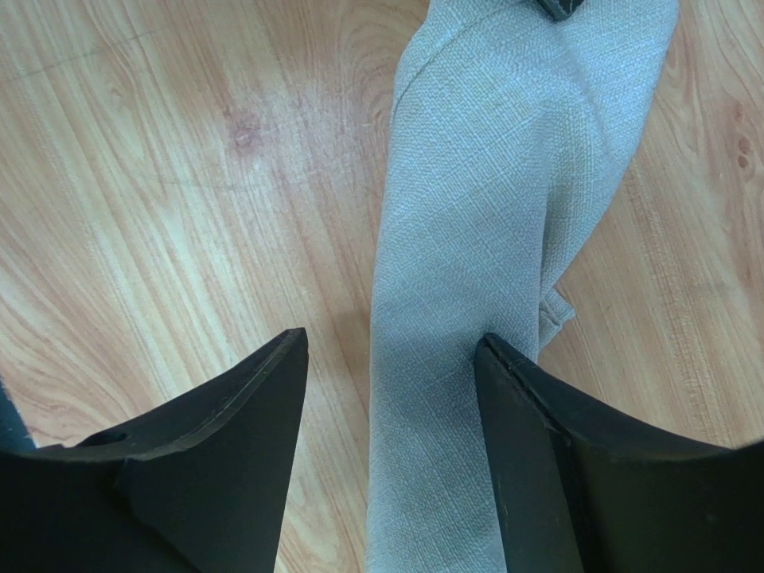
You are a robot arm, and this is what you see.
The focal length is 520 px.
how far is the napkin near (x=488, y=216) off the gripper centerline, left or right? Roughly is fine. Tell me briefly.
About 1 inch to the right.

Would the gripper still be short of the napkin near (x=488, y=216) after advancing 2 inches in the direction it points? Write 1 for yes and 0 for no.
0

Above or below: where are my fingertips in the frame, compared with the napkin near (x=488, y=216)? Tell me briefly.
The fingertips appear below the napkin near (x=488, y=216) in the frame.

